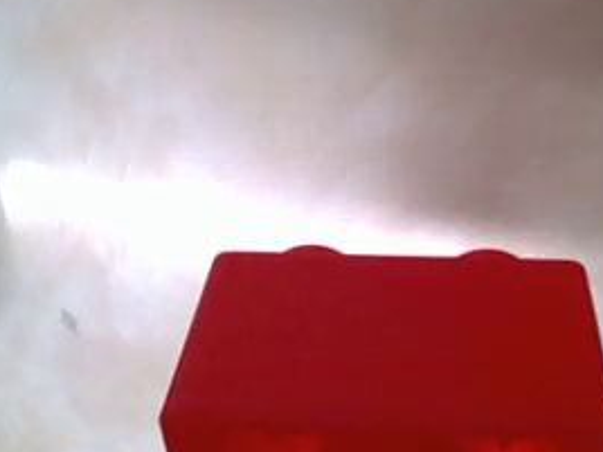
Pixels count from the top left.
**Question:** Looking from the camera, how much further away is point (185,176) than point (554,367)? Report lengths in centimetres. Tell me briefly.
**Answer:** About 8.4 centimeters.

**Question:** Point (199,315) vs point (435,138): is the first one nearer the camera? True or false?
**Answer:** True

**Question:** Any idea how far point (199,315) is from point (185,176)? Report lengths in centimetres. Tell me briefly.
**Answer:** roughly 7.8 centimeters

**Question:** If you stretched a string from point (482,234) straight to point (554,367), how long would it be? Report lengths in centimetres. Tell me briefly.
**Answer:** Estimated: 7.8 centimeters.

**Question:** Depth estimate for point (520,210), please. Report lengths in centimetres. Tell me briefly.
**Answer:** It's roughly 13.6 centimeters from the lens.

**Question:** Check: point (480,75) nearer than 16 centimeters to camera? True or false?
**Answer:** True

